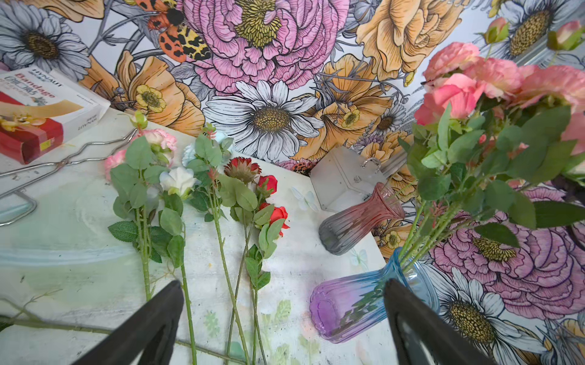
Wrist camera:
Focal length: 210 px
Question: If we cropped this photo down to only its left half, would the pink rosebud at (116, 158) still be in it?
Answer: yes

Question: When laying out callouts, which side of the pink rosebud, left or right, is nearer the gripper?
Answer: right

